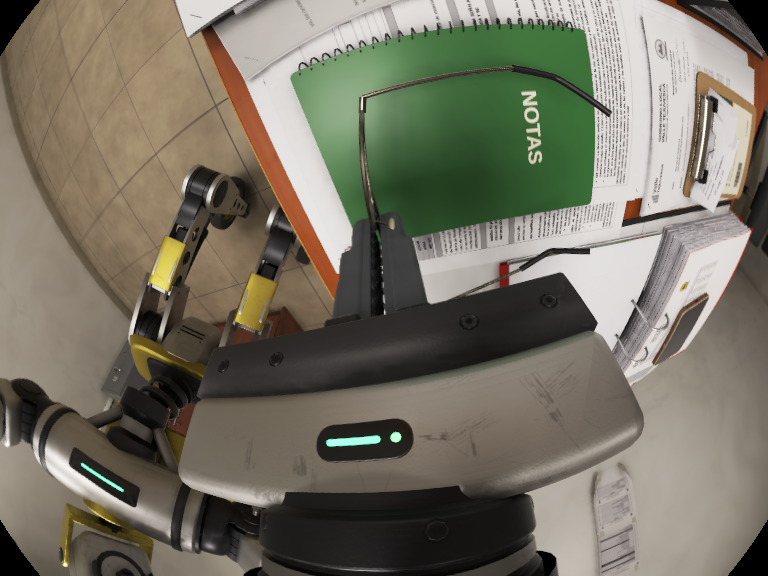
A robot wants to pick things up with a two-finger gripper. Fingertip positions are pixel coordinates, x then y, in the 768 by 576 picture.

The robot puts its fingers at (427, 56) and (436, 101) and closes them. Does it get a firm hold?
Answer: Yes

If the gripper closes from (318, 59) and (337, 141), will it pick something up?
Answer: No

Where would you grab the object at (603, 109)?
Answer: [[472, 49], [476, 93]]

